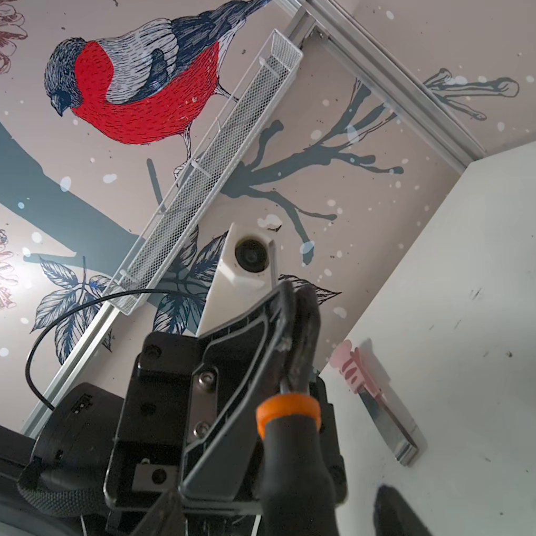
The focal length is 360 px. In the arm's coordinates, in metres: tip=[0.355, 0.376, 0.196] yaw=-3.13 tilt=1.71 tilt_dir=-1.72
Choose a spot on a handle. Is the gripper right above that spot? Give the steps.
Handle: pixel (302, 484)
Where the gripper would land: (276, 504)
Gap right in the image ≈ 0.012 m
Gap up in the image ≈ -0.005 m, ignoring height (the point only appears above the landing spot because of the viewpoint)
Image right, in the arm's axes = (cos(yaw), sin(yaw)) = (cos(-3.13), sin(-3.13)) = (-1.000, -0.012)
Image up, in the arm's axes = (-sin(yaw), cos(yaw)) = (0.012, -1.000)
Move = gap right · image right + gap up · image up = 0.012 · (-1.000, -0.012) + (-0.005) · (0.012, -1.000) = (-0.012, 0.005) m
Target = tip + move = (0.355, 0.376) + (-0.012, 0.005) = (0.343, 0.381) m
Length of the move = √((-0.012)² + 0.005²) = 0.013 m
Lined up (within 0.02 m)? 0.013 < 0.02, so yes
